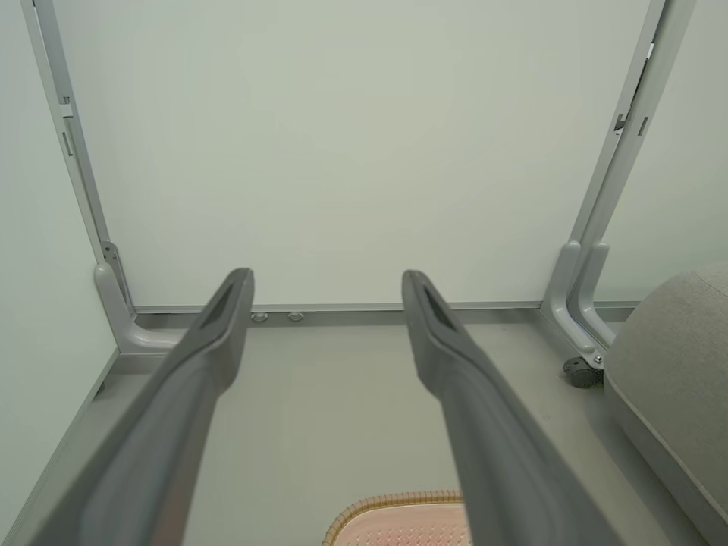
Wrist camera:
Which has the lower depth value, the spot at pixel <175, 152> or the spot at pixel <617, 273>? the spot at pixel <175, 152>
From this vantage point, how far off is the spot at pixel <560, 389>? 759 mm
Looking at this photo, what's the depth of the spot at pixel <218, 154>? 586 mm
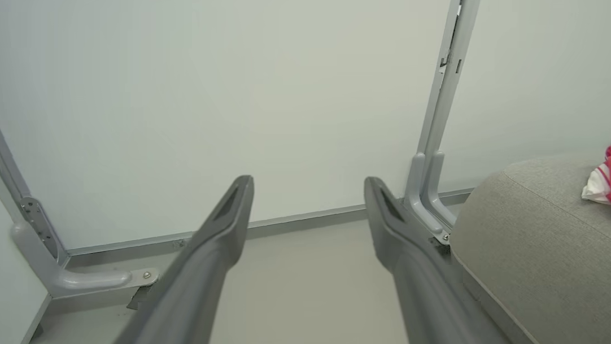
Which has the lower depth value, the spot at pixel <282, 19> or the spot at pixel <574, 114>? the spot at pixel <282, 19>
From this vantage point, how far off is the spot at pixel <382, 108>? 674 mm
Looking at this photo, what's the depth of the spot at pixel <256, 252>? 726 mm
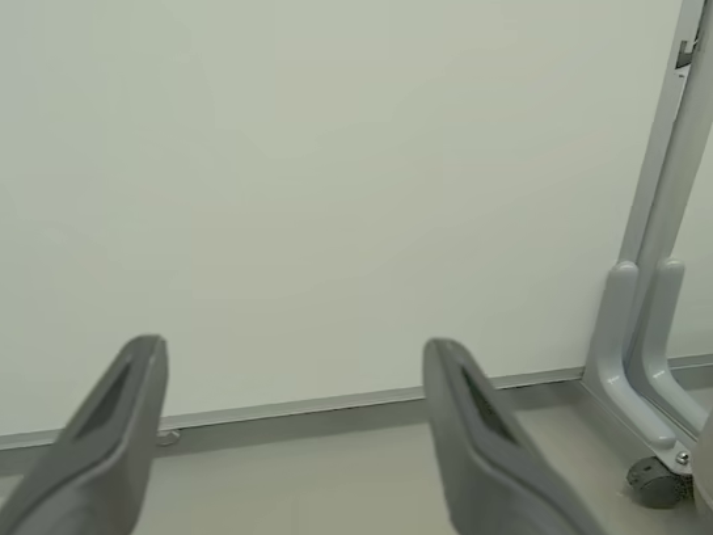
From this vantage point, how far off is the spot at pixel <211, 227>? 639 mm
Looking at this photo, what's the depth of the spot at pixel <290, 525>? 681 mm
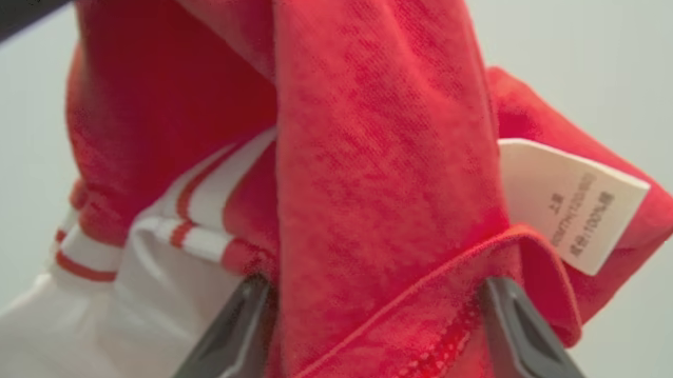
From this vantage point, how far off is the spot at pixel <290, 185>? 102 mm
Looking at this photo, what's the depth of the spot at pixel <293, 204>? 103 mm
